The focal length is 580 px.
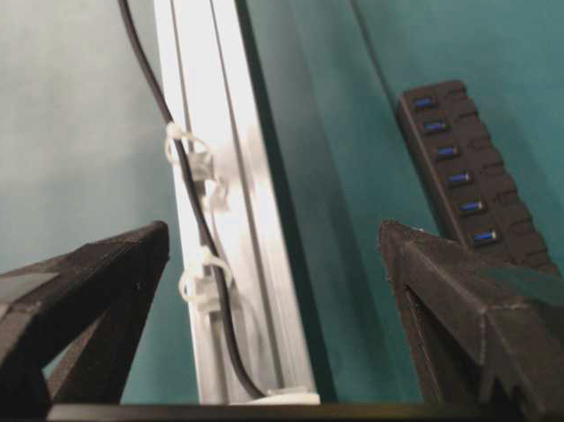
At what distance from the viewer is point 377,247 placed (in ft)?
1.156

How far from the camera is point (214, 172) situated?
36.3 cm

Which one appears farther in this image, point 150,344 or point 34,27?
point 34,27

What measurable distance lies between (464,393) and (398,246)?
1.44 inches

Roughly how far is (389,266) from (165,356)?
0.721 ft

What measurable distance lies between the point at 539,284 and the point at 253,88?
34.0cm

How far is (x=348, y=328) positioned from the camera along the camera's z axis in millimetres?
330

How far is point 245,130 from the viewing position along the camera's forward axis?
0.376 meters

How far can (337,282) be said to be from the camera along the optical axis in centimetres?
34.4

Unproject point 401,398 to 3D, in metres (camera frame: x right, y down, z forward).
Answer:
(0.064, 0.101, 0.310)

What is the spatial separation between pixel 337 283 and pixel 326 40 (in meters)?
0.196

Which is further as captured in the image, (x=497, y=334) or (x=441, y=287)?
(x=441, y=287)

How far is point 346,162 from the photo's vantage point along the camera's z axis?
1.255 ft

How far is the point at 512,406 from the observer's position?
8.6 cm

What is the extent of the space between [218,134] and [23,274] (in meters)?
0.277

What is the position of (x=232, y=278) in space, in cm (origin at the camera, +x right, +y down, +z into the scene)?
(-2.8, 3.7, 32.2)

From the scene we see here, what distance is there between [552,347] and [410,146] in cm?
32.1

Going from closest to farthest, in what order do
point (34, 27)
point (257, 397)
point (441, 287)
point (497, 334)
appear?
point (497, 334) < point (441, 287) < point (257, 397) < point (34, 27)

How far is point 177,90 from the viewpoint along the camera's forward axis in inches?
15.49

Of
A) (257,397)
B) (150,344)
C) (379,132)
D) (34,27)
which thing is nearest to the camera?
(257,397)

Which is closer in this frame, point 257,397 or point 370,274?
point 257,397

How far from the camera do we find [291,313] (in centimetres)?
31.2

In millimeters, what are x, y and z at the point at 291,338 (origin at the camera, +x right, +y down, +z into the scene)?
(5, 68, 306)
